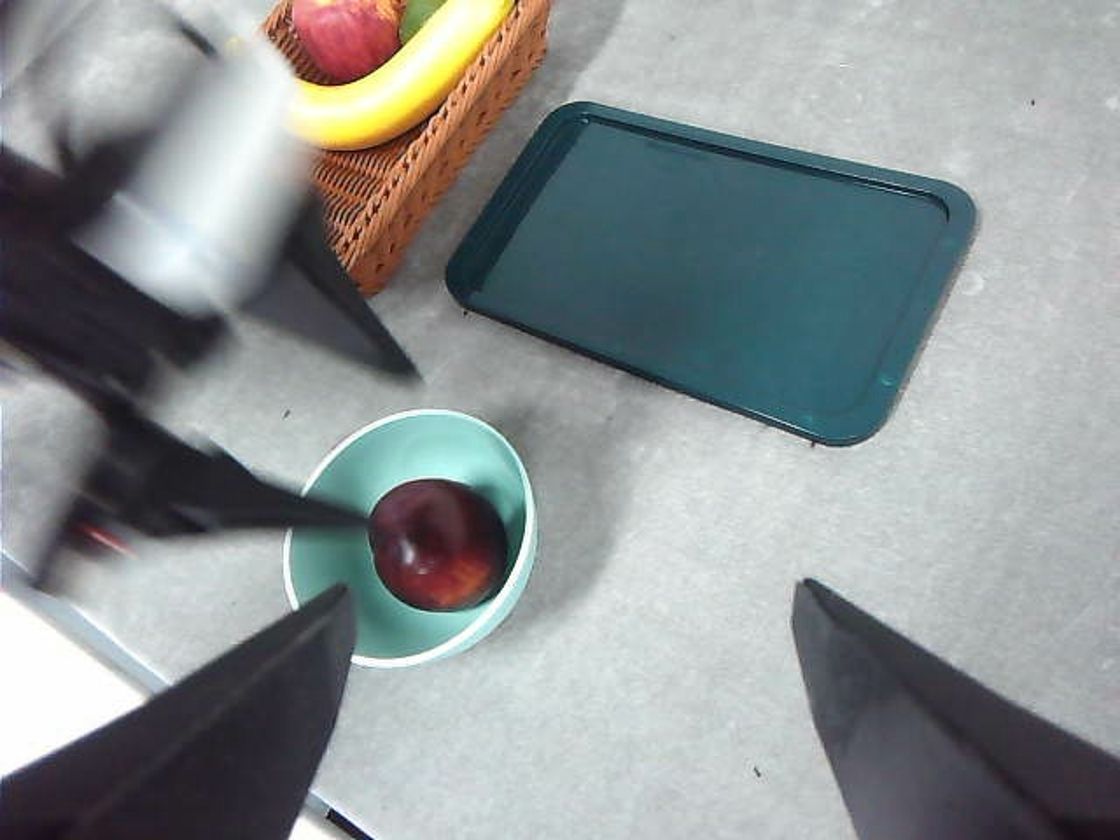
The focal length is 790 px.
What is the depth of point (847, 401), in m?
0.385
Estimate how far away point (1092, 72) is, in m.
0.437
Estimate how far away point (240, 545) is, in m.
0.439
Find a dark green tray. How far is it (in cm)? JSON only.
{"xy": [720, 263], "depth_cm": 43.9}
